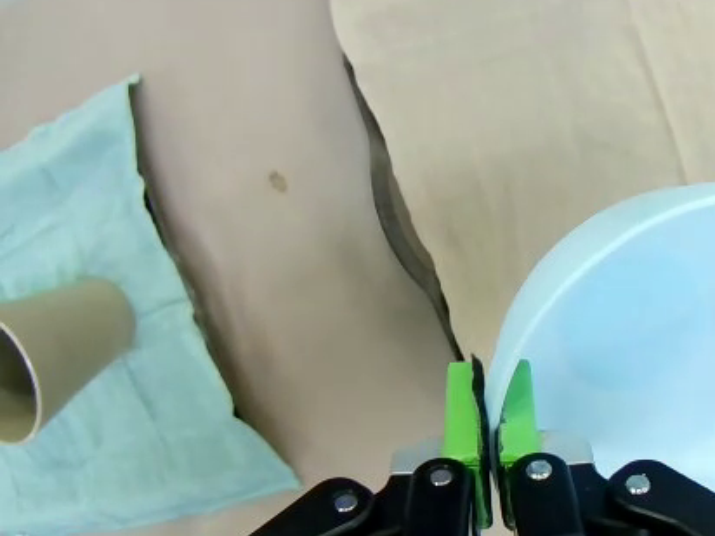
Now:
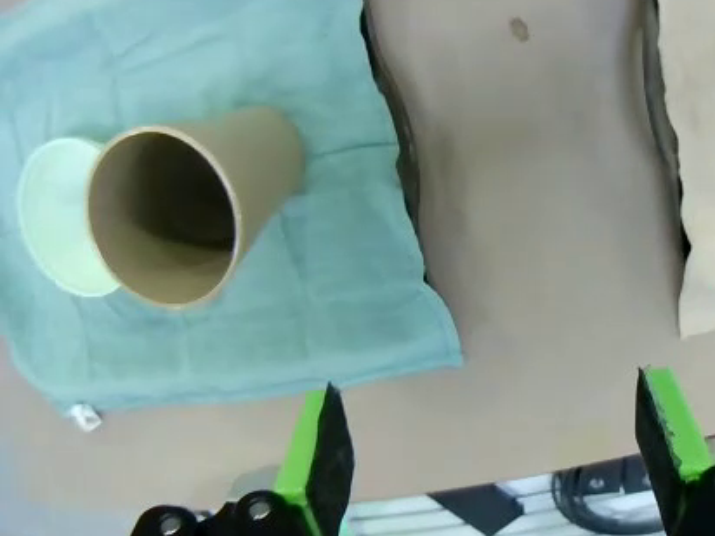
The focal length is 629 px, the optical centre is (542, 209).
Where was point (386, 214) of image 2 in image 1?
[198, 360]
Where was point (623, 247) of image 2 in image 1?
[417, 365]
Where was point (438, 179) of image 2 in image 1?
[240, 324]
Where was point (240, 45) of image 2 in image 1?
[73, 229]
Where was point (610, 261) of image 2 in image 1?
[407, 380]
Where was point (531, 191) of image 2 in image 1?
[320, 325]
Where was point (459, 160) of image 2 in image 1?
[253, 306]
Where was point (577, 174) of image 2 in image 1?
[355, 304]
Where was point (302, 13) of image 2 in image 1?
[110, 196]
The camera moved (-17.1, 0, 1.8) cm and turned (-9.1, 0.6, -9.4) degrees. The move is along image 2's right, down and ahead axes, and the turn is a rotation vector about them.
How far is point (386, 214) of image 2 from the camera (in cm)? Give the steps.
Same point in image 1: (198, 360)
Lens distortion: too large to triangulate
Depth ≈ 41.0 cm
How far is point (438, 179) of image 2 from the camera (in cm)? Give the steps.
Same point in image 1: (240, 324)
Lens distortion: too large to triangulate
Depth ≈ 42.7 cm
